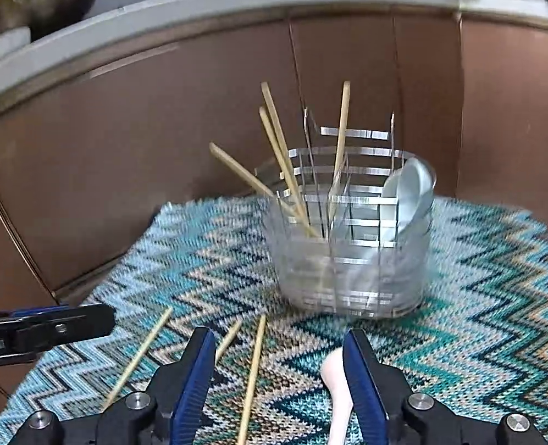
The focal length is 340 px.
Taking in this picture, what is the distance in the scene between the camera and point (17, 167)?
40.5cm

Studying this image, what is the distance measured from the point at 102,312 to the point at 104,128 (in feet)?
1.255

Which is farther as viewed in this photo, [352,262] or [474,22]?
[474,22]

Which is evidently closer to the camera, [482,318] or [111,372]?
[482,318]

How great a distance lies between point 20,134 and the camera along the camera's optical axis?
390mm

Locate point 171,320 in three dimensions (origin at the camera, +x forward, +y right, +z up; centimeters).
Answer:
(34.8, -11.2, -10.5)

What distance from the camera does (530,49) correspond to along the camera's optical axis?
0.617 meters

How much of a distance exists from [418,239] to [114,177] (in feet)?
1.499

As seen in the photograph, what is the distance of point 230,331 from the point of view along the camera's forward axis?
1.032ft

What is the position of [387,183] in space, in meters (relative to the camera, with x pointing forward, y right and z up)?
(0.283, 0.098, 0.035)

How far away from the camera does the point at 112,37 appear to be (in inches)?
16.01

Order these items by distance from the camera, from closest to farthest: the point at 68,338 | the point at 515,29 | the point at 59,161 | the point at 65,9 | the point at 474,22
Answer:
1. the point at 68,338
2. the point at 59,161
3. the point at 65,9
4. the point at 515,29
5. the point at 474,22

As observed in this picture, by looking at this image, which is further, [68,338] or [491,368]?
[491,368]

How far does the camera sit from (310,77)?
61.8cm

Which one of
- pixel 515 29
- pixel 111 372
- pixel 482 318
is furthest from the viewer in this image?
pixel 515 29

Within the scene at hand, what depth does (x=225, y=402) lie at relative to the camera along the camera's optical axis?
25.4 centimetres

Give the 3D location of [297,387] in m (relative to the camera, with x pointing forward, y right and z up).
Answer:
(0.255, 0.019, -0.135)

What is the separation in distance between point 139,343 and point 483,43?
1068 millimetres

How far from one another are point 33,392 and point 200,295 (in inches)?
9.36

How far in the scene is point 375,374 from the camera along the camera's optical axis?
8.9cm

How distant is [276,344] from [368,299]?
9.3cm

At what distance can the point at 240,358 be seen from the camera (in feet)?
0.952

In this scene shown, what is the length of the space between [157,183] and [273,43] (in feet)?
1.046
